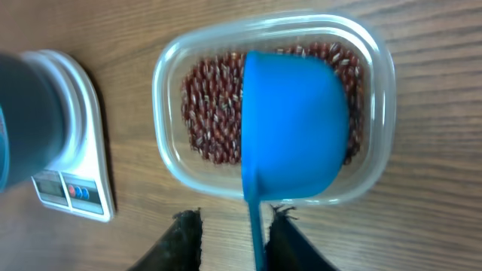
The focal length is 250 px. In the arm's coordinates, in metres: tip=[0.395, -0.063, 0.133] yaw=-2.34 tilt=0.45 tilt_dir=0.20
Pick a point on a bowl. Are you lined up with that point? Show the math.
Bowl: at (206, 176)
Going straight down, the gripper lands at: (296, 148)
Offset right in the picture: about -0.058 m
Offset up in the picture: about -0.015 m
Picture right, in the arm's axes = (cos(yaw), sin(yaw)) = (cos(-2.34), sin(-2.34)) = (-0.696, -0.718)
Picture up, in the arm's axes = (-sin(yaw), cos(yaw)) = (0.718, -0.696)
Move = offset right * picture right + offset up * picture up = -0.058 * (-0.696, -0.718) + (-0.015) * (0.718, -0.696) = (0.030, 0.052) m
Target = tip + move = (0.395, -0.063) + (0.030, 0.052) = (0.425, -0.011) m
Length of the move = sqrt(0.030^2 + 0.052^2) = 0.060 m
Lined up (within 0.02 m)? 0.060 >= 0.02, so no
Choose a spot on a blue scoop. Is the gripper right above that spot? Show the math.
Blue scoop: at (295, 105)
Going straight down, the gripper lands at: (296, 148)
Offset right in the picture: about 0.013 m
Offset up in the picture: about 0.044 m
Picture right, in the arm's axes = (cos(yaw), sin(yaw)) = (cos(-2.34), sin(-2.34)) = (-0.696, -0.718)
Picture up, in the arm's axes = (-sin(yaw), cos(yaw)) = (0.718, -0.696)
Move = offset right * picture right + offset up * picture up = 0.013 * (-0.696, -0.718) + 0.044 * (0.718, -0.696) = (0.023, -0.040) m
Target = tip + move = (0.395, -0.063) + (0.023, -0.040) = (0.418, -0.103) m
Length of the move = sqrt(0.023^2 + (-0.040)^2) = 0.046 m
Lined up (within 0.02 m)? 0.046 >= 0.02, so no
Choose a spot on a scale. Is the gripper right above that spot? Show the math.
Scale: at (72, 187)
Going straight down, the gripper lands at: (296, 148)
Offset right in the picture: about -0.298 m
Offset up in the picture: about -0.081 m
Picture right, in the arm's axes = (cos(yaw), sin(yaw)) = (cos(-2.34), sin(-2.34)) = (-0.696, -0.718)
Picture up, in the arm's axes = (-sin(yaw), cos(yaw)) = (0.718, -0.696)
Move = offset right * picture right + offset up * picture up = -0.298 * (-0.696, -0.718) + (-0.081) * (0.718, -0.696) = (0.149, 0.270) m
Target = tip + move = (0.395, -0.063) + (0.149, 0.270) = (0.544, 0.207) m
Length of the move = sqrt(0.149^2 + 0.270^2) = 0.308 m
Lined up (within 0.02 m)? 0.308 >= 0.02, so no
